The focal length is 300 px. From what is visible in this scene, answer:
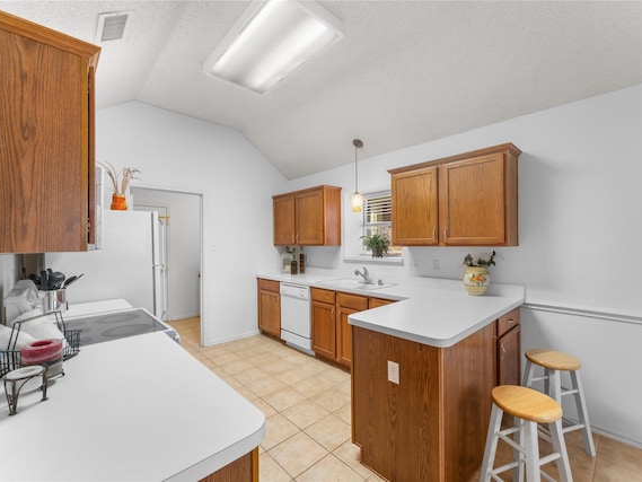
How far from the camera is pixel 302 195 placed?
428cm

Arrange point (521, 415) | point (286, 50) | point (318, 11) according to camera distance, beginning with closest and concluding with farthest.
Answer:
point (521, 415), point (318, 11), point (286, 50)

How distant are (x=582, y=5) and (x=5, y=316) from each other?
137 inches

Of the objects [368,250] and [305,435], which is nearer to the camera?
[305,435]

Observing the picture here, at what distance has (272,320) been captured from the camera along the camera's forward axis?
14.1ft

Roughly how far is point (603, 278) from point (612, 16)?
67.3 inches

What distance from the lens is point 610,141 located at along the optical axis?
2.11m

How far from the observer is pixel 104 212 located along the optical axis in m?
2.85

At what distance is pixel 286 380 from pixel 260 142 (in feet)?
10.6

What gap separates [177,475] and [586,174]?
2.99m

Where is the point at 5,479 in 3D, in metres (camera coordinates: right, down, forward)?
(-0.67, 0.51, 0.67)

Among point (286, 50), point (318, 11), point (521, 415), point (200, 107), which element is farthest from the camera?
point (200, 107)

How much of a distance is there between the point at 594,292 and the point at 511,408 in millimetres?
1409

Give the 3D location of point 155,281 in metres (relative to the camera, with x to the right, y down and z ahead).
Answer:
(-1.62, 0.40, 3.03)

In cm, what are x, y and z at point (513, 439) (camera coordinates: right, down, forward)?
(139, 142, 210)

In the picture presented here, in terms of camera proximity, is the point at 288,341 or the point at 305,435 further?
the point at 288,341

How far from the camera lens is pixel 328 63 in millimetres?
2645

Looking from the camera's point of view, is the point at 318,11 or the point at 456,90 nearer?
the point at 318,11

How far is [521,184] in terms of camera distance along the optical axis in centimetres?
252

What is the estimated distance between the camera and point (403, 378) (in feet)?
5.45

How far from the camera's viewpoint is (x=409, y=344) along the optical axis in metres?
1.64

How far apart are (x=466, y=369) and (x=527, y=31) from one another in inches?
87.5

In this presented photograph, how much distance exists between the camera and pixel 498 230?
2.34 m
